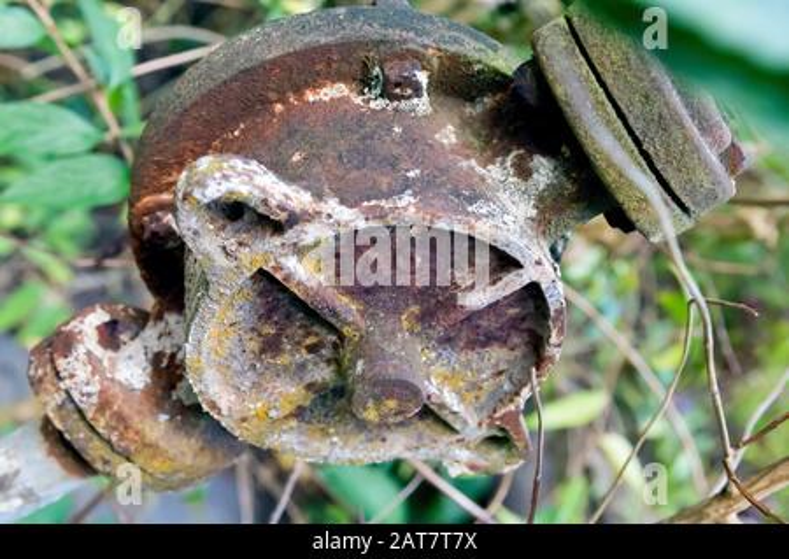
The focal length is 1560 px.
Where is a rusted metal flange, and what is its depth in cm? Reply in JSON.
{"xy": [360, 332], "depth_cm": 62.2}
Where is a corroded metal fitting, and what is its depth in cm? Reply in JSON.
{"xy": [639, 121], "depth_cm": 59.1}
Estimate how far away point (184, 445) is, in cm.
68.9
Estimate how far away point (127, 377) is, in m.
0.677
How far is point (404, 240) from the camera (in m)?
0.601
